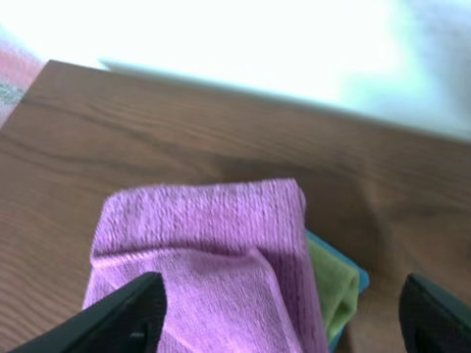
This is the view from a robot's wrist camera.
Is my end effector aligned on the purple cloth at pixel (224, 220) inside 1.1 in? Return JSON. Answer: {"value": false}
if the hand moves 2 in straight ahead, does it still fall short of the purple cloth at pixel (224, 220)
Return JSON. Answer: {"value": true}
